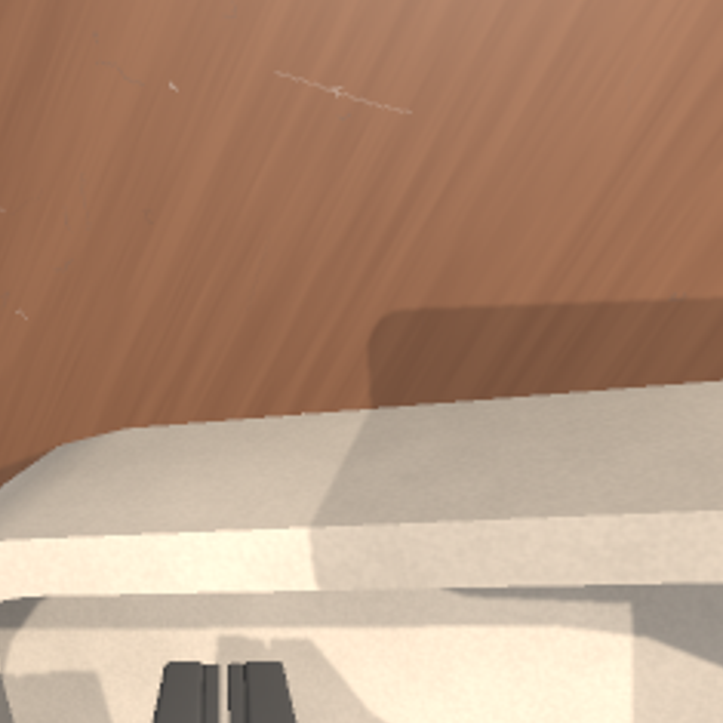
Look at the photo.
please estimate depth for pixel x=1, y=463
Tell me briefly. Depth: 14.1 cm.
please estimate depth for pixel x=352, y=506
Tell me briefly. Depth: 10.0 cm.
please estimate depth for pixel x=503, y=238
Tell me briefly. Depth: 12.0 cm.
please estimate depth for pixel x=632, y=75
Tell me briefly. Depth: 11.3 cm.
